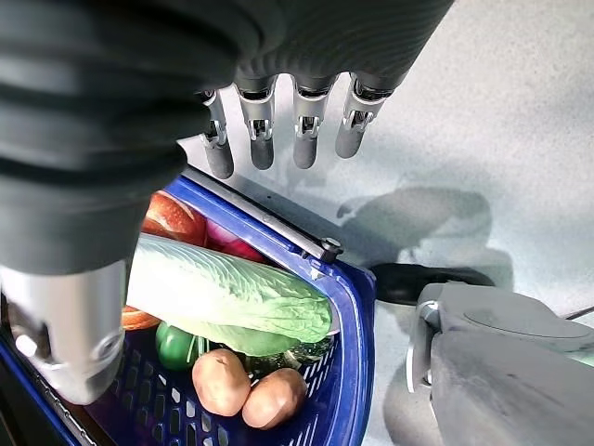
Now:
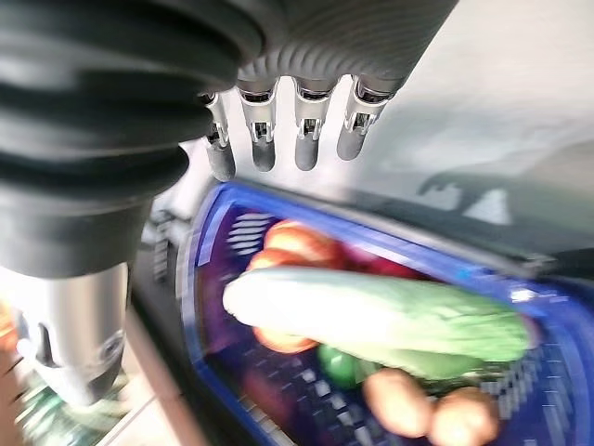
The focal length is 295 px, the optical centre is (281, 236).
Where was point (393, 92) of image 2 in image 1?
on the gripper
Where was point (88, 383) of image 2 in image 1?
on the gripper
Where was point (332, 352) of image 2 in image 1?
[169, 331]
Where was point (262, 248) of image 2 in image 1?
hidden
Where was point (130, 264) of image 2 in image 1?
on the gripper
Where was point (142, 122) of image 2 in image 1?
on the gripper
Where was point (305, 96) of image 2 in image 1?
on the gripper
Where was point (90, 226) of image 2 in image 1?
on the gripper
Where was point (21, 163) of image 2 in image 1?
on the gripper
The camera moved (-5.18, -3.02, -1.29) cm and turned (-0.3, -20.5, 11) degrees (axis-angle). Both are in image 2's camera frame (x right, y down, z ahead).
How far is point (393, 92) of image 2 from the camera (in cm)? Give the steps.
Match in image 1: it moves with the camera, so can't triangulate
Depth: about 12.6 cm
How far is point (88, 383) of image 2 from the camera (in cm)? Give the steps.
Match in image 1: it moves with the camera, so can't triangulate
Depth: about 7.5 cm
